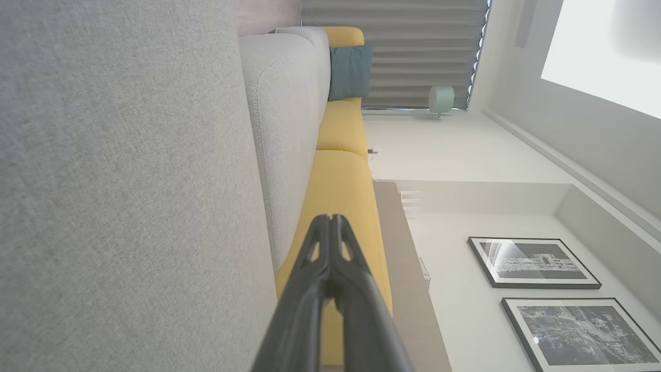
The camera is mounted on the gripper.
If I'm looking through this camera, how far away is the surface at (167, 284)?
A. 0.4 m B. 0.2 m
B. 0.2 m
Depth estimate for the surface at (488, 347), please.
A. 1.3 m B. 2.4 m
A. 1.3 m
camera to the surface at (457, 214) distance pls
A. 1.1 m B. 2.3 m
B. 2.3 m
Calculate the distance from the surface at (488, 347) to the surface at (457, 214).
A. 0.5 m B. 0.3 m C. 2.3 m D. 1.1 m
D. 1.1 m
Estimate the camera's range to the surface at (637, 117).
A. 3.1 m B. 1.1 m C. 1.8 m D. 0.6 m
C. 1.8 m
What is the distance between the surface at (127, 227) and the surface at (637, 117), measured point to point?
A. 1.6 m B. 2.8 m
B. 2.8 m
